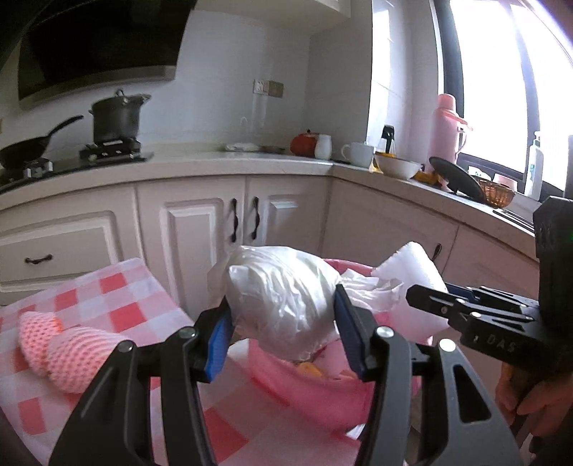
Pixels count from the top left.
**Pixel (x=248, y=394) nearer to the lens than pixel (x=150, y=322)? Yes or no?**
yes

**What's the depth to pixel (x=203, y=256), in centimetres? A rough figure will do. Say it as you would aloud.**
sixty centimetres

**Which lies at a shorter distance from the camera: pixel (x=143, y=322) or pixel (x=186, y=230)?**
pixel (x=143, y=322)

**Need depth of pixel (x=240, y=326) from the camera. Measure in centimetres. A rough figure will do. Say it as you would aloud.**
ten centimetres

